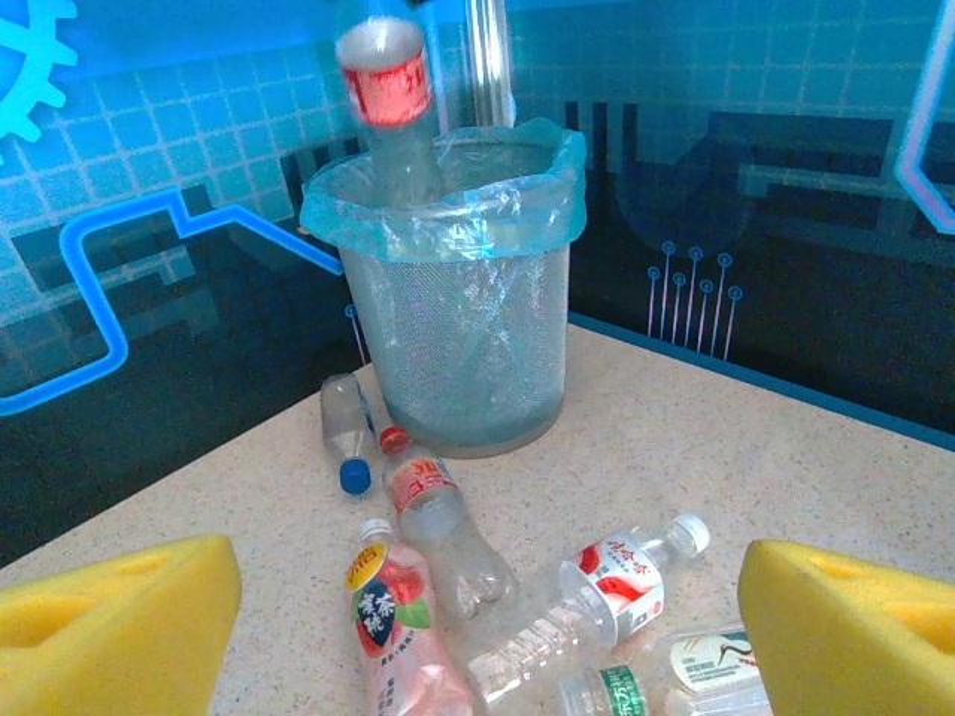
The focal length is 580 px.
Q1. To crop the green-labelled bottle at (657,691) out of the photo while keeping the white-capped bottle at (627,573), which edge should you trim from: bottom or top?
A1. bottom

Q2. If the camera image were flipped horizontally, on which side of the pink bottle at (394,633) would the white-capped bottle at (627,573) appear, right or left?
A2. left

Q3. Suppose the image is rotated 180 degrees. Which of the white-capped bottle at (627,573) or the green-labelled bottle at (657,691) would end up nearer the bottom edge?
A3. the white-capped bottle

Q4. If I'm facing the camera, should I look to my right or left of the green-labelled bottle at (657,691) to find the pink bottle at (394,633)?
A4. right

